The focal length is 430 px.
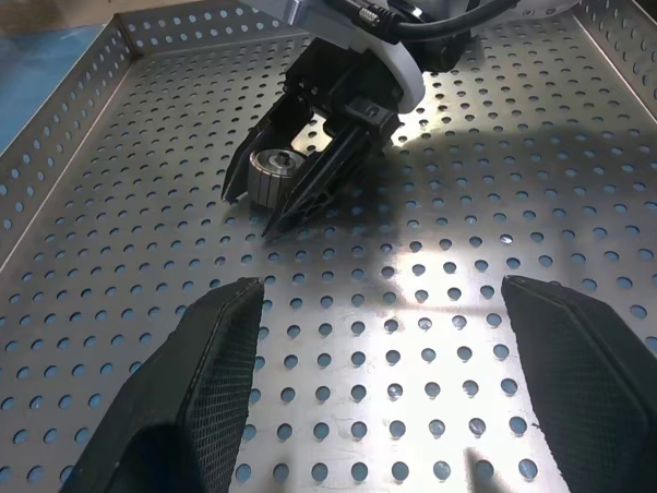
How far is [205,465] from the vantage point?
65mm

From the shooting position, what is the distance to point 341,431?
0.16m

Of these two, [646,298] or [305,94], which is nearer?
[646,298]

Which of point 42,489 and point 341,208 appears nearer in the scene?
point 42,489

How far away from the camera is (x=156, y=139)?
31.9 cm

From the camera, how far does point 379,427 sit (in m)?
0.16

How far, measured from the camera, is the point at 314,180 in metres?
0.21

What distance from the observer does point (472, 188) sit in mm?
230

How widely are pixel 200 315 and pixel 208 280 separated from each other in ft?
0.48

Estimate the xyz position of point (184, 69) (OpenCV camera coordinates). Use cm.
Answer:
(-12.9, -16.0, 38.7)

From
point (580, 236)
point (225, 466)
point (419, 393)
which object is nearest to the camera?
point (225, 466)

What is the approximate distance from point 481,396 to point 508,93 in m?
0.21

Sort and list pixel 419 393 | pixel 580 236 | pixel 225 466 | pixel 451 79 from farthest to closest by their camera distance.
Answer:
pixel 451 79 → pixel 580 236 → pixel 419 393 → pixel 225 466

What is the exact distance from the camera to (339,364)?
0.18 m

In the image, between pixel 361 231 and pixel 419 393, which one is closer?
pixel 419 393

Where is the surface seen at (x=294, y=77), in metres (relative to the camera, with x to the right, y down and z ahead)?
(-0.019, -0.090, 0.231)

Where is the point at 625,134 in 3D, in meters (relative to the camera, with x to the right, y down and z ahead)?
(0.168, -0.063, 0.237)

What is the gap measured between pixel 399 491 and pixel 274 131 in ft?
0.62

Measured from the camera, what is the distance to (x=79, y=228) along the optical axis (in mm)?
266

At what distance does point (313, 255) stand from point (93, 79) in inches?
10.85

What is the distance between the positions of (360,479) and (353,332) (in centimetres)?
6.0

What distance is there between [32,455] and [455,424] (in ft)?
0.57

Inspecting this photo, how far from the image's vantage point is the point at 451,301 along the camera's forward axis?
18.8 centimetres
